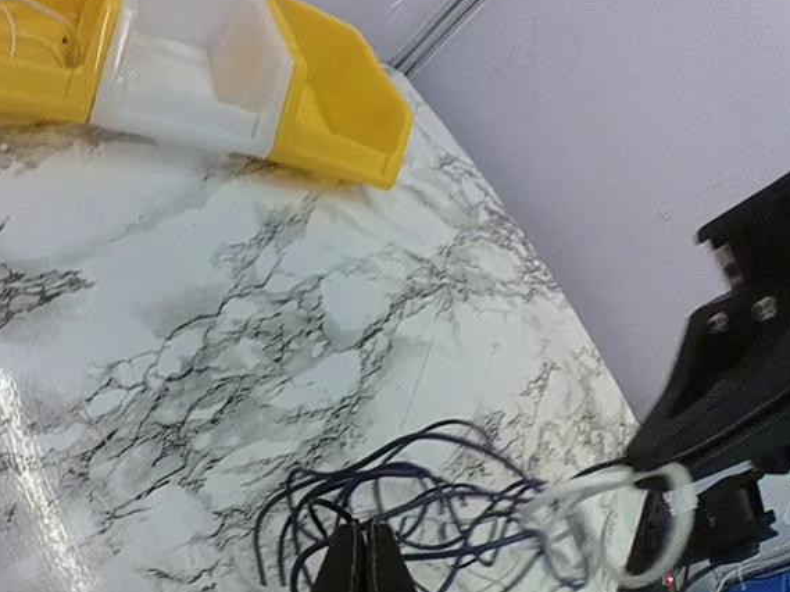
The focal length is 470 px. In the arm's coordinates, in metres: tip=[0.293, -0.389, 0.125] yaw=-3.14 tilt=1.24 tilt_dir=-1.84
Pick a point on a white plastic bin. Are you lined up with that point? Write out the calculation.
White plastic bin: at (199, 71)
Going straight down, the gripper lands at: (194, 574)
Offset right in the picture ≈ -0.087 m
Offset up in the picture ≈ 0.349 m
Picture right, in the arm's axes = (cos(yaw), sin(yaw)) = (cos(-3.14), sin(-3.14)) = (-1.000, -0.002)
Picture up, in the arm's axes = (-sin(yaw), cos(yaw)) = (0.002, -1.000)
Move = offset right · picture right + offset up · picture up = -0.087 · (-1.000, -0.002) + 0.349 · (0.002, -1.000) = (0.088, -0.349) m
Goal = tip + move = (0.293, -0.389) + (0.088, -0.349) = (0.381, -0.738) m
Distance to move = √(0.088² + (-0.349)²) = 0.360 m
Lined up (within 0.02 m)? 0.360 ≥ 0.02, so no
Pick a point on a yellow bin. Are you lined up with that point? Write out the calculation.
Yellow bin: at (346, 122)
Going straight down, the gripper lands at: (194, 574)
Offset right in the picture ≈ 0.051 m
Offset up in the picture ≈ 0.372 m
Picture right, in the arm's axes = (cos(yaw), sin(yaw)) = (cos(-3.14), sin(-3.14)) = (-1.000, -0.002)
Picture up, in the arm's axes = (-sin(yaw), cos(yaw)) = (0.002, -1.000)
Move = offset right · picture right + offset up · picture up = 0.051 · (-1.000, -0.002) + 0.372 · (0.002, -1.000) = (-0.050, -0.372) m
Goal = tip + move = (0.293, -0.389) + (-0.050, -0.372) = (0.243, -0.761) m
Distance to move = √((-0.050)² + (-0.372)²) = 0.375 m
Lined up (within 0.02 m)? 0.375 ≥ 0.02, so no
